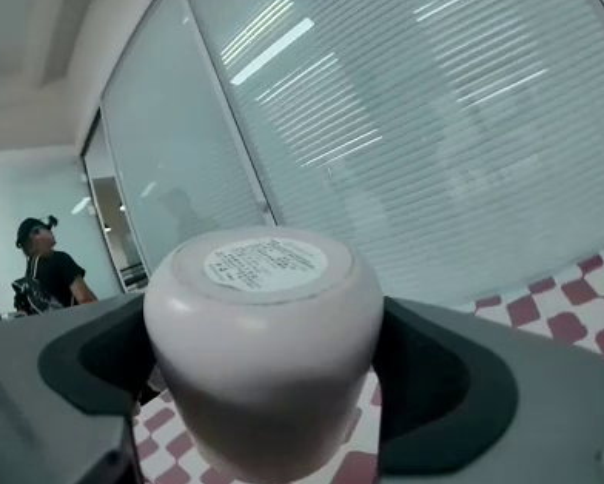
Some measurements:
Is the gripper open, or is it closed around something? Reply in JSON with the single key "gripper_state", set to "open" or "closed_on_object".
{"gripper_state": "closed_on_object"}
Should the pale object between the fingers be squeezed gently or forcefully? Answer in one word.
Gently
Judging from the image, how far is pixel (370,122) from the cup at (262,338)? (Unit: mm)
About 589 millimetres
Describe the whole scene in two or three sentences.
A pale, rounded, cup-like object with a printed label on its top face is held between two dark gripper fingers, above a red-and-white checked surface. Behind it are large glass panels with blinds and reflections of lights. On the left, a person in a dark cap and dark shirt stands with a bag strap over the shoulder.
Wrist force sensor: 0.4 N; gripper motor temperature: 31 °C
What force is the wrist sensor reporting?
The wrist sensor is reporting a force of 0.4 N.
